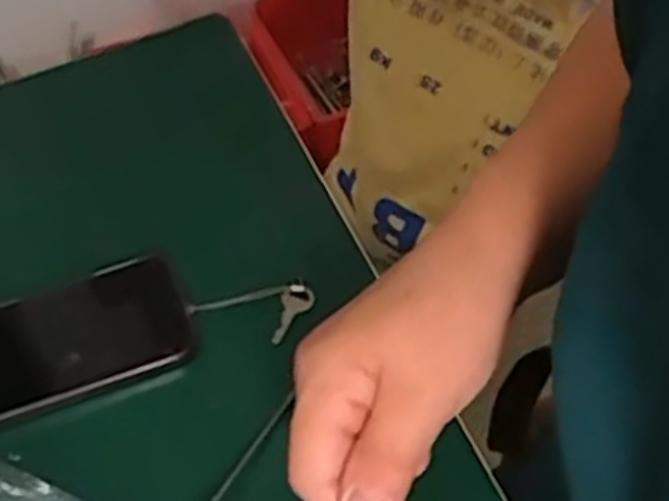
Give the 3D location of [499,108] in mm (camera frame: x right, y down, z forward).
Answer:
(203, -175, 1196)

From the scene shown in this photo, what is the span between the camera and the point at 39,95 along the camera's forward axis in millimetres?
632

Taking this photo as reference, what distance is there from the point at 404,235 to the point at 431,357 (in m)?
1.016

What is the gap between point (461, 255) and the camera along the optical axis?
352mm

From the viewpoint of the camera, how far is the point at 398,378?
33.6 centimetres

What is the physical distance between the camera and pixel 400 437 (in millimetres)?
336

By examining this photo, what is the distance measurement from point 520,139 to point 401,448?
0.469 ft

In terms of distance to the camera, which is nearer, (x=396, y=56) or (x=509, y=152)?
(x=509, y=152)

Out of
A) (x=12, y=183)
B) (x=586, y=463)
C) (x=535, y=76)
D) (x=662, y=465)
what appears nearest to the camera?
(x=662, y=465)

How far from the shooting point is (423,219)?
52.31 inches

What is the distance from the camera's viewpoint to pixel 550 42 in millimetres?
1149

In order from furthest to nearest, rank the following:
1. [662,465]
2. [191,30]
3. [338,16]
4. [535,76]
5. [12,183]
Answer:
[338,16] → [535,76] → [191,30] → [12,183] → [662,465]

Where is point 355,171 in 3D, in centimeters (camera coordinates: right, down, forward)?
(3.0, -11.3, 136.7)

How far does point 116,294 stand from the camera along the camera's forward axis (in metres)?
0.531

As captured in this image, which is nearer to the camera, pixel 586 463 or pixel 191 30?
pixel 586 463

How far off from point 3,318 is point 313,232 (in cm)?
29.4

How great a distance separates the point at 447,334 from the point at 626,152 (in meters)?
0.089

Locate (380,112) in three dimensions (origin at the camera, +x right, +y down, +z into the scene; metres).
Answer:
(0.061, -0.186, 1.297)

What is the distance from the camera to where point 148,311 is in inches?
21.47

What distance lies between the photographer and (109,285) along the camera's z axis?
52.8cm

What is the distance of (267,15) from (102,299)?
127.4 centimetres

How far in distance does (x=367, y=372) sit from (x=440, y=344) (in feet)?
0.092
